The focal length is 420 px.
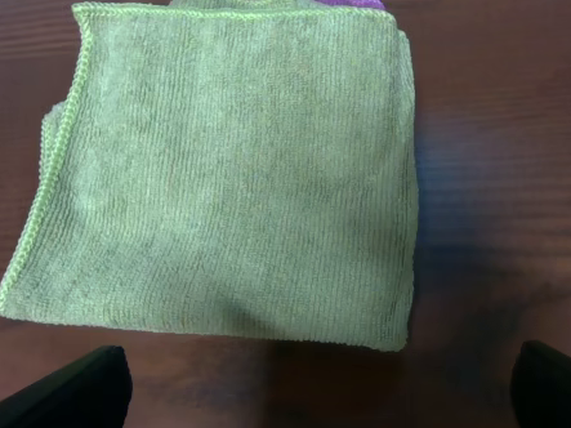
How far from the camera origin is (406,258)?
0.15 metres

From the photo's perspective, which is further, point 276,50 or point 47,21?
point 47,21

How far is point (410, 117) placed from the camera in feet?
0.53

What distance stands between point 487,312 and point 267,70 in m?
0.13

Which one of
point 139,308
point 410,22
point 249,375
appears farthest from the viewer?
point 410,22

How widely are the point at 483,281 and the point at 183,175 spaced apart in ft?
0.43

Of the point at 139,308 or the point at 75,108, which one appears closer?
the point at 139,308

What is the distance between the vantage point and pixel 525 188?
18.7 centimetres

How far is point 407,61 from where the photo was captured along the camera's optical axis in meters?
0.17

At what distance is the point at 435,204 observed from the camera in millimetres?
193

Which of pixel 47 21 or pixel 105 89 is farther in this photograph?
pixel 47 21

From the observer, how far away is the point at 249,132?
163 mm

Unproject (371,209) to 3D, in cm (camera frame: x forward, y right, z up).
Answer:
(14.9, 3.1, 0.2)

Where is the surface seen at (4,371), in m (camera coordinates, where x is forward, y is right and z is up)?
(0.198, -0.128, -0.072)

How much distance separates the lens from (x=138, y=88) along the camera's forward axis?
6.81 inches

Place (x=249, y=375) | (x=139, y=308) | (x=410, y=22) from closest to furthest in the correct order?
(x=139, y=308)
(x=249, y=375)
(x=410, y=22)

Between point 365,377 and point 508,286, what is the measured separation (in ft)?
0.23

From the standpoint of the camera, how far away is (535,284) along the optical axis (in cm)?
16.7

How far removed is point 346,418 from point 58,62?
297 mm

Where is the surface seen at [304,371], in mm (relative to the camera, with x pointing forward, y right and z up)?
(170, 8, -64)

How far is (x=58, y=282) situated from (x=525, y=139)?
21.5cm

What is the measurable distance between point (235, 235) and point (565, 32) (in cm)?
22.0

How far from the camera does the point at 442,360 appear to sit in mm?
161
